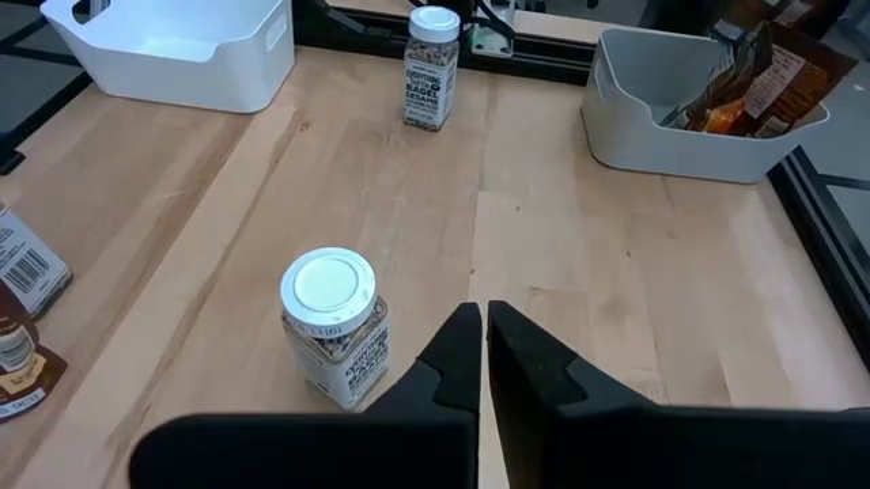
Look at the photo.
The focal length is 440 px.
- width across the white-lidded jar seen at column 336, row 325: 5.3 cm.
